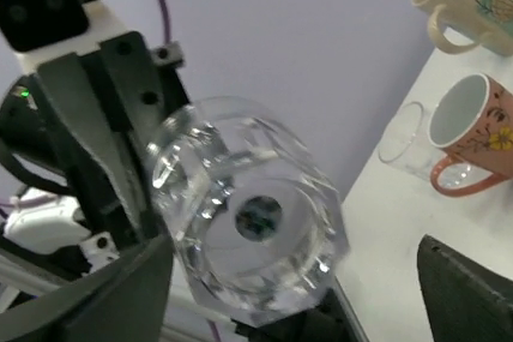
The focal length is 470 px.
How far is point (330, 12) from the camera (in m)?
0.791
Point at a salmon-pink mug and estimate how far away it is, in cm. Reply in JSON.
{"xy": [488, 129], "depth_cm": 41.4}
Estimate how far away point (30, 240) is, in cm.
45.5
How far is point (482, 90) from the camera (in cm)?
43.9
